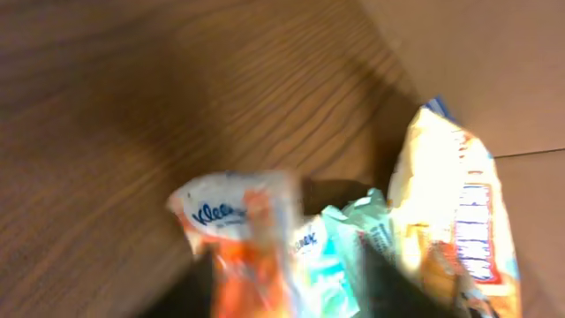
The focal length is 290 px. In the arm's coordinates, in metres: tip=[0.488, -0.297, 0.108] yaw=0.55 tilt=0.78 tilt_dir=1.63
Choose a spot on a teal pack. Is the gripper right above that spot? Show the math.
Teal pack: at (328, 294)
Where the gripper would land: (210, 244)
Error right in the picture ≈ 0.074 m
Error up in the picture ≈ -0.032 m
Picture right, in the arm's axes = (cos(yaw), sin(yaw)) = (cos(0.55), sin(0.55)) = (0.853, 0.523)
Picture up, in the arm's axes = (-sin(yaw), cos(yaw)) = (-0.523, 0.853)
Move = error right * picture right + error up * picture up = 0.074 * (0.853, 0.523) + (-0.032) * (-0.523, 0.853) = (0.080, 0.011) m
Goal = tip + move = (0.488, -0.297) + (0.080, 0.011) = (0.568, -0.286) m
Length of the move = sqrt(0.080^2 + 0.011^2) = 0.081 m
Lined up (within 0.02 m)? 0.081 >= 0.02, so no
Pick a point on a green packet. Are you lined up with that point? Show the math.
Green packet: at (357, 224)
Where the gripper would land: (210, 244)
Error right in the picture ≈ 0.096 m
Error up in the picture ≈ 0.015 m
Picture right, in the arm's axes = (cos(yaw), sin(yaw)) = (cos(0.55), sin(0.55)) = (0.853, 0.523)
Picture up, in the arm's axes = (-sin(yaw), cos(yaw)) = (-0.523, 0.853)
Move = error right * picture right + error up * picture up = 0.096 * (0.853, 0.523) + 0.015 * (-0.523, 0.853) = (0.074, 0.063) m
Goal = tip + move = (0.488, -0.297) + (0.074, 0.063) = (0.562, -0.234) m
Length of the move = sqrt(0.074^2 + 0.063^2) = 0.097 m
Lined up (within 0.02 m)? 0.097 >= 0.02, so no
